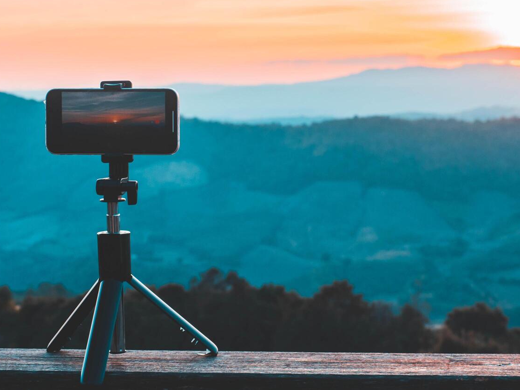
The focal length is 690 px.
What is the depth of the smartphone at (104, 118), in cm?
202.3
